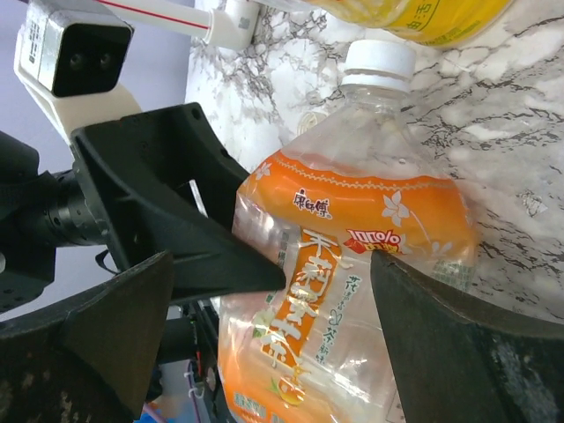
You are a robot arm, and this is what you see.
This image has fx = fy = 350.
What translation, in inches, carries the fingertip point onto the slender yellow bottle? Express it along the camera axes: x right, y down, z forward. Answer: (2.6, -3.9, -0.3)
